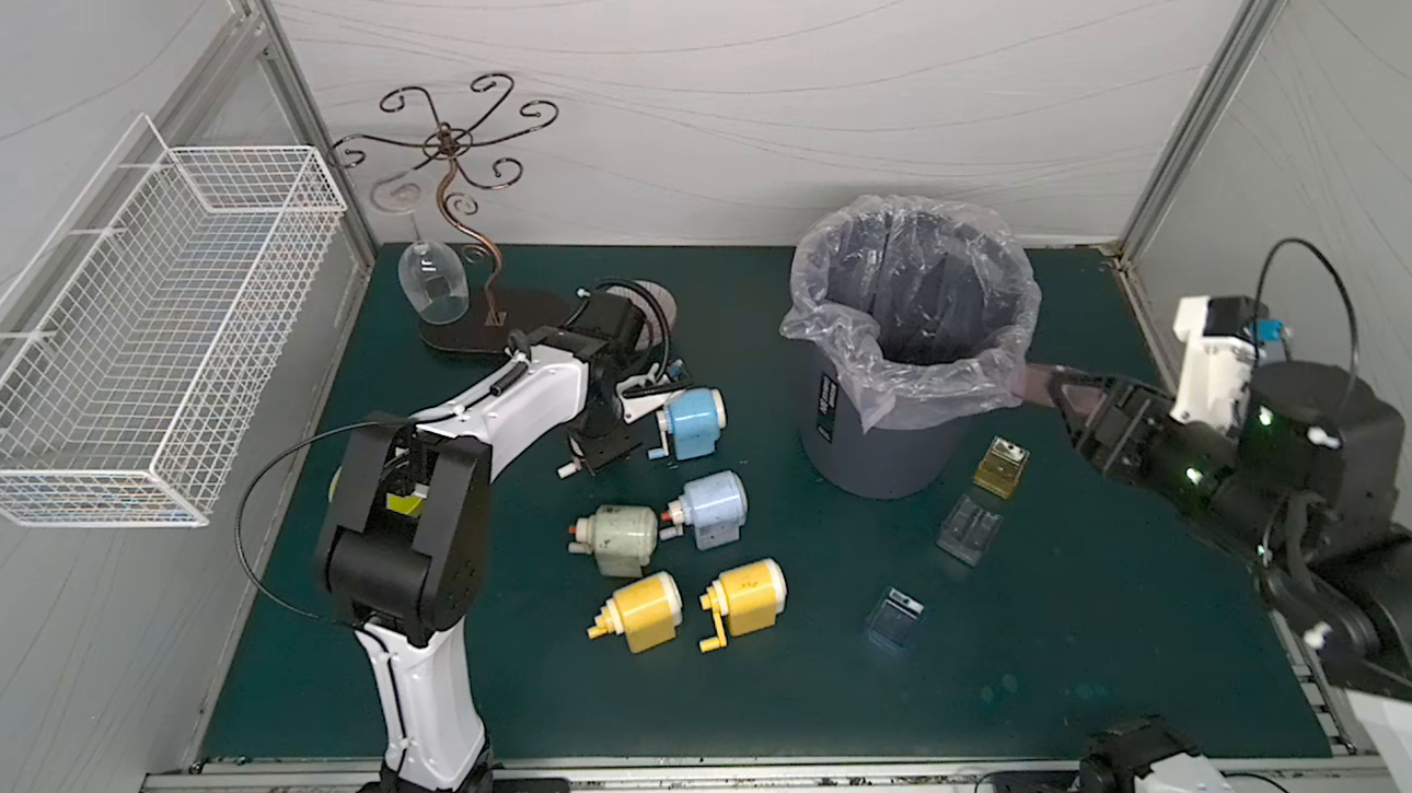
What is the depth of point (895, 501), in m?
0.963
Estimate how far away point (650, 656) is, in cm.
84.9
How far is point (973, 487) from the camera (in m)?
0.984
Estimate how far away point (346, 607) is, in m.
0.525
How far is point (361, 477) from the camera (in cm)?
52.0
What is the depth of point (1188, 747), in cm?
65.2
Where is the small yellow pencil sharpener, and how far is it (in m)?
(647, 613), 0.804 m
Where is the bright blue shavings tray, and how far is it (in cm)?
(897, 620), 87.8 cm
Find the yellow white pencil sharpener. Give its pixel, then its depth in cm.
(741, 602), 81.1 cm
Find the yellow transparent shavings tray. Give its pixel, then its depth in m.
(1002, 466), 0.998 m
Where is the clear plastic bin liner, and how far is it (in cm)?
(926, 310), 97.6 cm
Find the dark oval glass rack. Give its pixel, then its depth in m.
(483, 330), 1.116 m
